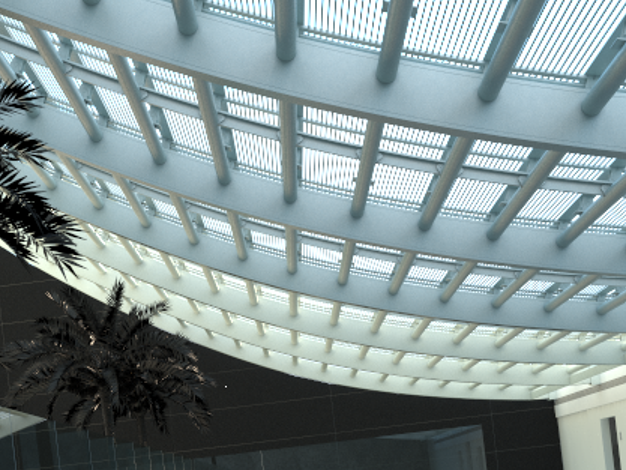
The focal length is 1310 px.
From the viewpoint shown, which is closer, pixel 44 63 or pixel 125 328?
pixel 44 63

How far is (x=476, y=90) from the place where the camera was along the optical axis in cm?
1274

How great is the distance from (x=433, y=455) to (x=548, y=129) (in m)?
29.8

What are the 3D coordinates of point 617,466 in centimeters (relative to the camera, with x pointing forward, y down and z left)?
(4266, 749, -994)

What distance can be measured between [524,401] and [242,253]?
69.8 ft

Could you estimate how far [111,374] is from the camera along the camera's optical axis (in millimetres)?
29886

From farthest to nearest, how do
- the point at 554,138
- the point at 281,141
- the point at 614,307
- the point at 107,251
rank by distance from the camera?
the point at 107,251
the point at 614,307
the point at 281,141
the point at 554,138

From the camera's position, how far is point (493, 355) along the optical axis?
30.6 meters

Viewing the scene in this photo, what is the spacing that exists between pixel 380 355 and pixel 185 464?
6658mm

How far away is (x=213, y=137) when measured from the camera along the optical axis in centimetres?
1632

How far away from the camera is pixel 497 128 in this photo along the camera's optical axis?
41.6 ft

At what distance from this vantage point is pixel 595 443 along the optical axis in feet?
124

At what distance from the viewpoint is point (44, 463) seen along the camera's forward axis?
1656 centimetres

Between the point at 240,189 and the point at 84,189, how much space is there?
5.47 m

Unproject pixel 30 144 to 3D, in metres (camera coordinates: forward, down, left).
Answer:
(13.76, -0.91, 2.91)

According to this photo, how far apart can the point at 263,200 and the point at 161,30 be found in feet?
20.1

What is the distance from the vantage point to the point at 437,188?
16.3 meters

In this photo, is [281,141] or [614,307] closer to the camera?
[281,141]

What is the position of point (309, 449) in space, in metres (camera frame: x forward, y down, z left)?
(41.32, 6.77, 0.07)

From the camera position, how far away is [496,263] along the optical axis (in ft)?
61.4

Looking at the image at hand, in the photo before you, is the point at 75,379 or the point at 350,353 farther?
the point at 350,353

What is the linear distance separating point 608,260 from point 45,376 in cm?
1567

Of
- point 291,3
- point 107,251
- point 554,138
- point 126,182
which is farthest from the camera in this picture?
point 107,251
